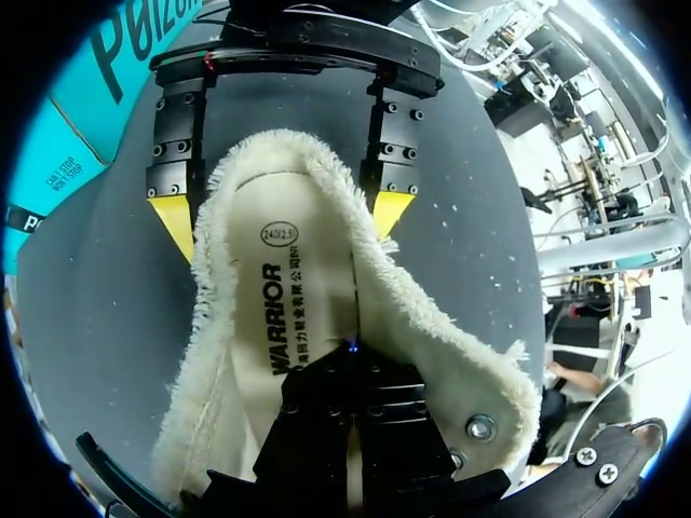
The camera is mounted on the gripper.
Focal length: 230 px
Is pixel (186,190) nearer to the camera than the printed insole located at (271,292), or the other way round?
pixel (186,190)
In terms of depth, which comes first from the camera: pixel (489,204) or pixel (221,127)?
pixel (221,127)
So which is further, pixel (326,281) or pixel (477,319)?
pixel (477,319)
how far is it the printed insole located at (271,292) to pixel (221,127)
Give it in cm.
12 cm
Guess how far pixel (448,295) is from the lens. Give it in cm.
15 cm
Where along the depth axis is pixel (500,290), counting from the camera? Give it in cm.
18 cm
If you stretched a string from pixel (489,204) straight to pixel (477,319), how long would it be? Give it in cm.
11 cm
